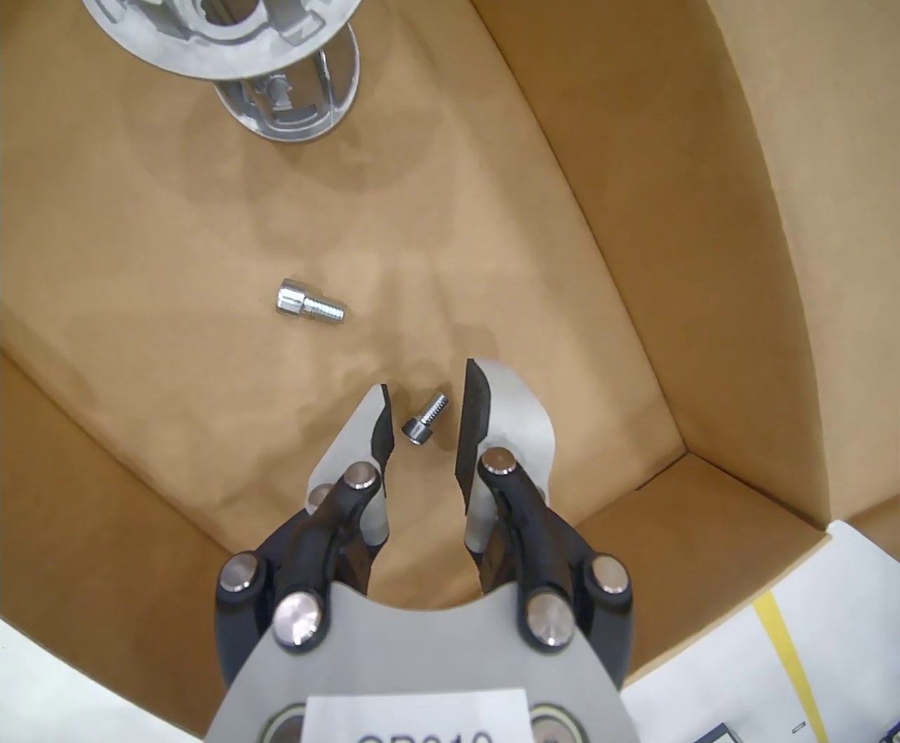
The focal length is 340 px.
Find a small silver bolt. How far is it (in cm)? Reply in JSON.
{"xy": [424, 421], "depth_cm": 13.9}
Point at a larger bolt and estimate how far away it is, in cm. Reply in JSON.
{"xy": [311, 308], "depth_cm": 12.0}
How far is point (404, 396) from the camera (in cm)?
14.2
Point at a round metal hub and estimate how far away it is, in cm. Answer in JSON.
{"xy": [240, 62], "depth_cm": 5.3}
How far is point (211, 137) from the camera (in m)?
0.10
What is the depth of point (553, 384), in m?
0.15
